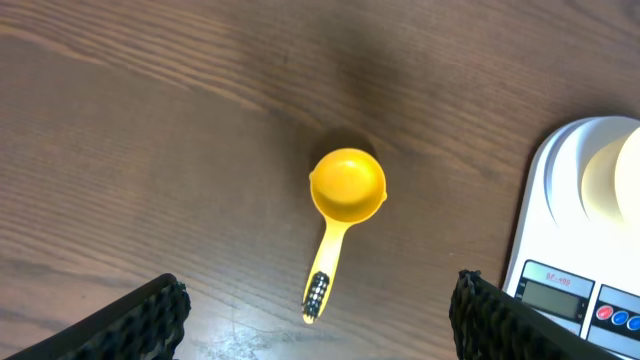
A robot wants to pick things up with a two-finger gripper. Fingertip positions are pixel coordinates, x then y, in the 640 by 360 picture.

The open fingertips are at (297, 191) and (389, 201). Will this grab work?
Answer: Yes

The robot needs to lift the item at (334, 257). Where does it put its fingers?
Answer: [[305, 213], [385, 211]]

